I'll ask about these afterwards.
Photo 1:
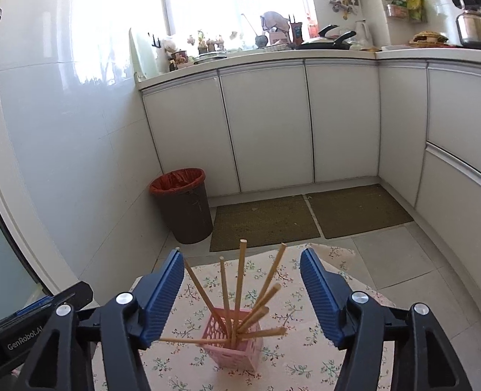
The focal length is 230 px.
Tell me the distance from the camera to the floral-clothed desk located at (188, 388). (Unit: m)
0.267 meters
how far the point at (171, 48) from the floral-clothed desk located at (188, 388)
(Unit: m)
1.750 meters
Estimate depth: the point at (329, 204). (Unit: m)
1.126 meters
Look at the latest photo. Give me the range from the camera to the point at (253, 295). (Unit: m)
0.431 meters
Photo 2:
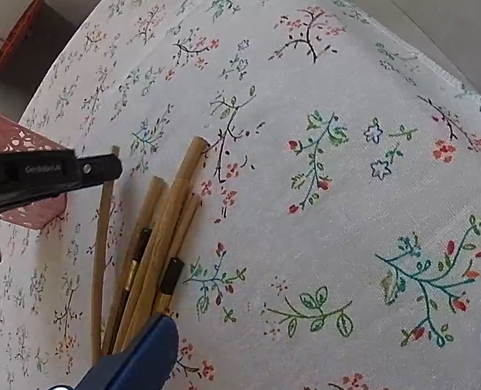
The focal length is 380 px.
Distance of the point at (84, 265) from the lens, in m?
0.289 meters
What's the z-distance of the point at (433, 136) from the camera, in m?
0.149 meters
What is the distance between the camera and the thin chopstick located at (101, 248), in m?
0.265 meters
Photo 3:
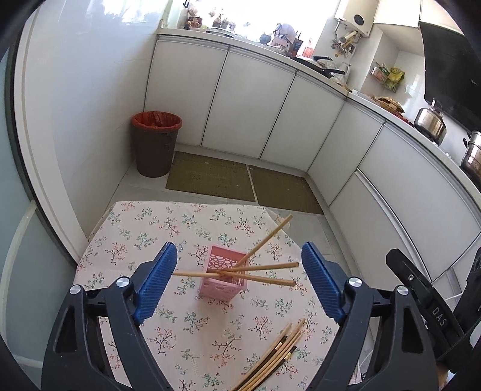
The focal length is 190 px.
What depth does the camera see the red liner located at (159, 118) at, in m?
0.899 meters
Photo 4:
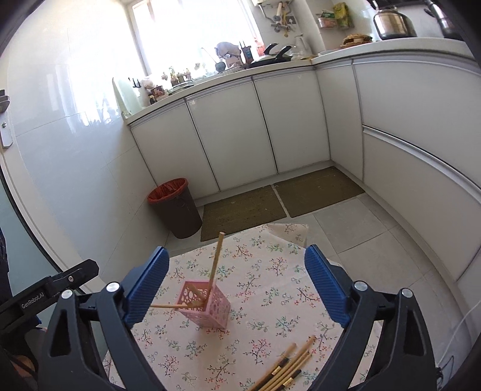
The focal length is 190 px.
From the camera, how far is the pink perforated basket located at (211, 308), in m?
0.293 meters
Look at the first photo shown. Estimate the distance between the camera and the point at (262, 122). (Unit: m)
1.034 meters
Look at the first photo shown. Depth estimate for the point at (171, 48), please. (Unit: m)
1.295 meters
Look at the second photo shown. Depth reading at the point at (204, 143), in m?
0.235 meters
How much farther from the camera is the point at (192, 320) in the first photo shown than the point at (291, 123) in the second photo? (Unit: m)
0.200 meters
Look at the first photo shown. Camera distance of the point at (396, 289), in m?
0.593 meters
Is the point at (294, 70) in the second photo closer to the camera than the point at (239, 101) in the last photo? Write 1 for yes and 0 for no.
1
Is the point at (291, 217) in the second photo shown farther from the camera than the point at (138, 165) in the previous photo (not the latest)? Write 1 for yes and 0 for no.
0
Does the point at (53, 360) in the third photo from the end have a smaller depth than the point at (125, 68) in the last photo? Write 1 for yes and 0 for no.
1
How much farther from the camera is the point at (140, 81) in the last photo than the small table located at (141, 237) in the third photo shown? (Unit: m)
0.795 meters
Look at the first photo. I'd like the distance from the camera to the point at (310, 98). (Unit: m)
0.965 meters
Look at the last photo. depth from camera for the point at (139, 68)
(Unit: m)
1.193 meters
